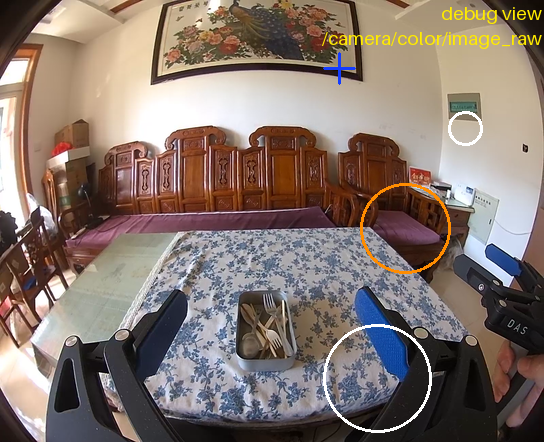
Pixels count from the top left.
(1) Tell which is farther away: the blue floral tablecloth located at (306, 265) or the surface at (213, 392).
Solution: the blue floral tablecloth located at (306, 265)
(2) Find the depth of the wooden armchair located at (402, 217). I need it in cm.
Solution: 145.5cm
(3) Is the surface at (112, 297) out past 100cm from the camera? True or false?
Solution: false
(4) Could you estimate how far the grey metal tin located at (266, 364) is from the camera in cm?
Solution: 34.8cm
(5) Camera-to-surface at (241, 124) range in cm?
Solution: 149.1cm
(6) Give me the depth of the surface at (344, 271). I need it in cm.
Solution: 69.2cm
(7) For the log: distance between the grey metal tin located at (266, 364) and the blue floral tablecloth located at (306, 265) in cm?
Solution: 42.5cm
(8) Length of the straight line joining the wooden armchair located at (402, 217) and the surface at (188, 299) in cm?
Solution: 160.7cm
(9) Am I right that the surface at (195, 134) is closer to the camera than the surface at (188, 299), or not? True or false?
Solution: false
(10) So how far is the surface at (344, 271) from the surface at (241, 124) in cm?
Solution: 135.7cm
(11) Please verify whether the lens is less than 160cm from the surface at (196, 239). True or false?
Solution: true
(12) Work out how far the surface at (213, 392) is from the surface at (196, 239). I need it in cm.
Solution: 69.8cm
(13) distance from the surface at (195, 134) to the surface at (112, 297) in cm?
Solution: 136.5cm
